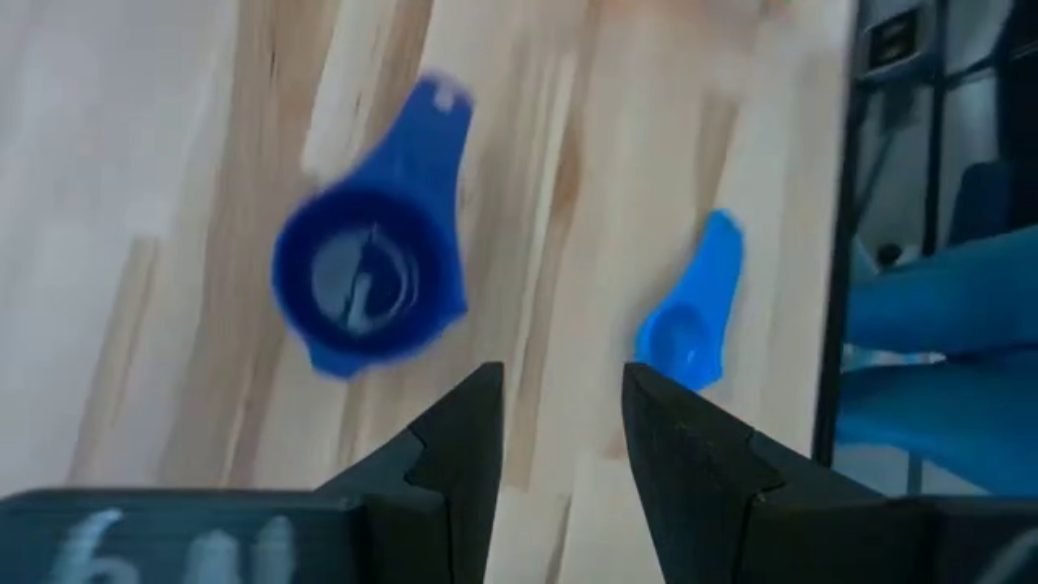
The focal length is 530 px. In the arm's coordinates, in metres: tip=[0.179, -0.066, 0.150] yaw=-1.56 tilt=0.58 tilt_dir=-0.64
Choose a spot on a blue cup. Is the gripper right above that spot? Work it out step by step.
Blue cup: pixel (368, 283)
Going straight down, the gripper lands at: (418, 367)
Gap right in the picture ~ -0.028 m
Gap up in the picture ~ 0.039 m
Picture right, in the arm's axes = (cos(yaw), sin(yaw)) = (cos(-1.56), sin(-1.56)) = (0.011, -1.000)
Picture up, in the arm's axes = (-sin(yaw), cos(yaw)) = (1.000, 0.011)
Move = gap right * picture right + gap up * picture up = -0.028 * (0.011, -1.000) + 0.039 * (1.000, 0.011) = (0.039, 0.028) m
New position = tip + move = (0.179, -0.066) + (0.039, 0.028) = (0.218, -0.038) m
Length of the move = sqrt(0.039**2 + 0.028**2) = 0.048 m
Lined up (within 0.02 m)? 0.048 >= 0.02, so no
